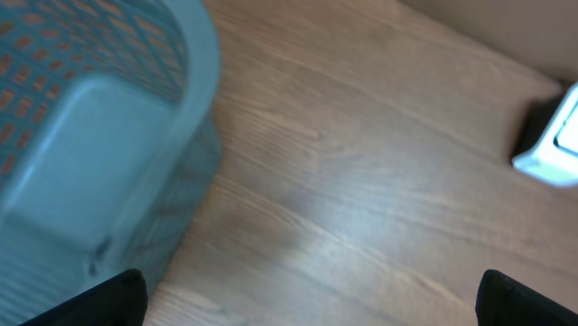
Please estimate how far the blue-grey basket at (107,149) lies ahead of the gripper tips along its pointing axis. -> 336 millimeters forward.
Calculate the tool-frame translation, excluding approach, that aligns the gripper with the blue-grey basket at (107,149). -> It's 277 millimeters to the left and 86 millimeters down in the gripper's frame.
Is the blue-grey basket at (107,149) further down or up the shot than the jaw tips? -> The blue-grey basket at (107,149) is further up in the shot.
